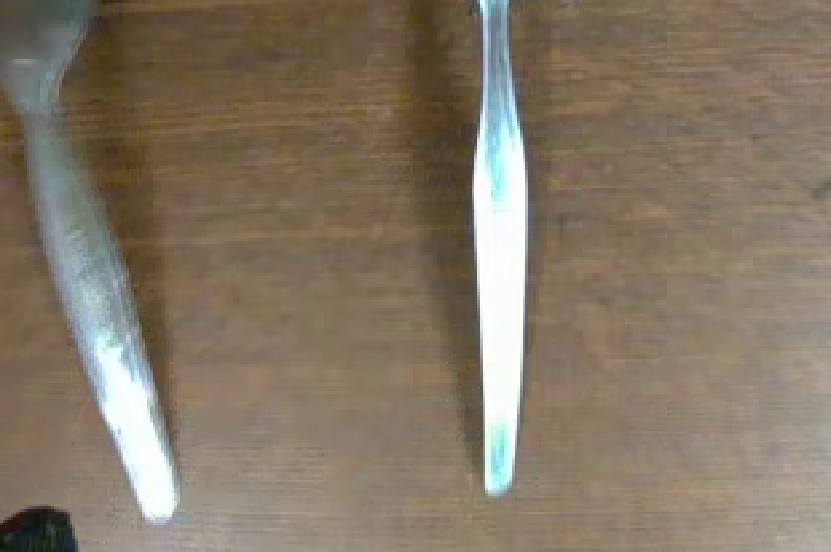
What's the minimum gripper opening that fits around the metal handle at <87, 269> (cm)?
1.3 centimetres
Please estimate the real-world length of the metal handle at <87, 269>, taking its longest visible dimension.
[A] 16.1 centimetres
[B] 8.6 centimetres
B
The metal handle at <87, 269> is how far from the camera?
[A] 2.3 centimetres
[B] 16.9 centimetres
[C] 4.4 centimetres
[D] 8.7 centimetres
B
